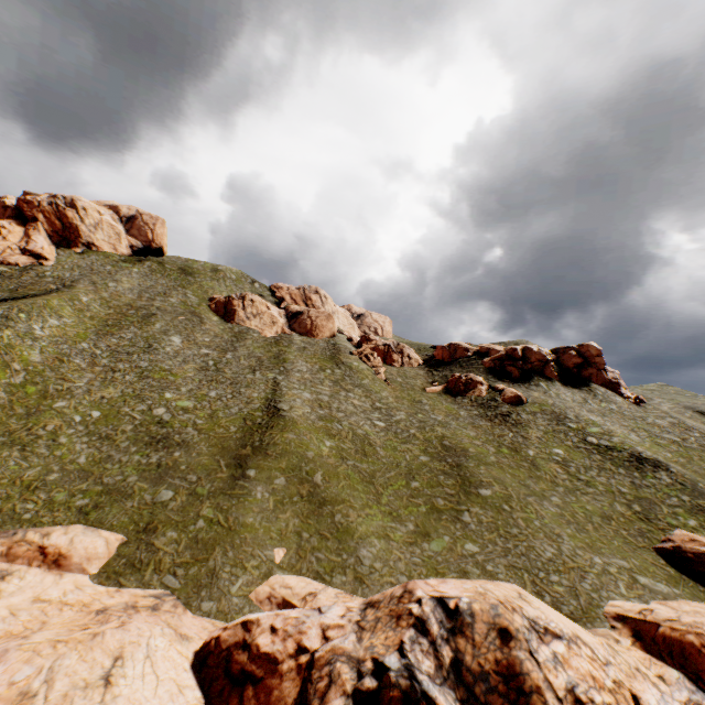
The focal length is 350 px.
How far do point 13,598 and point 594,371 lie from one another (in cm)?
7187

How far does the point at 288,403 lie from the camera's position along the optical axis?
41562 mm

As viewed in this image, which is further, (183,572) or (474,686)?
(183,572)

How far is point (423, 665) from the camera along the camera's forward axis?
1300 centimetres

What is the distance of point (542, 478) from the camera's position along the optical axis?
117 feet

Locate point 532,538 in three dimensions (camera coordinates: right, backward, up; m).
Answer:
(13.67, -26.75, -14.09)

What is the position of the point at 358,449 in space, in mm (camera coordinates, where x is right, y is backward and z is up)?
(633, -36812, -10181)

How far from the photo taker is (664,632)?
1888 centimetres

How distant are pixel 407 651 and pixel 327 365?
1716 inches

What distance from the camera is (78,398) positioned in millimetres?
36812

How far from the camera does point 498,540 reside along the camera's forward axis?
26406 millimetres

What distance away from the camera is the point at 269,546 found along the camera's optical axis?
23922 millimetres

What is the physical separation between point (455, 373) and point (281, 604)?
151ft

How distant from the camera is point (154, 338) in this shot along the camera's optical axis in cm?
5112

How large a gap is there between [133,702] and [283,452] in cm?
2142

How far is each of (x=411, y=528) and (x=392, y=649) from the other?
14.3m

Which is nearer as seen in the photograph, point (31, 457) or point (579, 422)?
point (31, 457)

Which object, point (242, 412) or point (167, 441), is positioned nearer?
point (167, 441)

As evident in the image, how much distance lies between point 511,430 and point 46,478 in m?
47.1

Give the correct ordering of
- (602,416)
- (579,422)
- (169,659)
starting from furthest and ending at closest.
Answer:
(602,416), (579,422), (169,659)

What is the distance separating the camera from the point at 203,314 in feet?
210

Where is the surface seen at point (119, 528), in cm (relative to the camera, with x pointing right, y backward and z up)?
(-1592, -2409, -1201)

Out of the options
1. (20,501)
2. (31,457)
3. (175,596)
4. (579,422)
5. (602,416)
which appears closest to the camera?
(175,596)
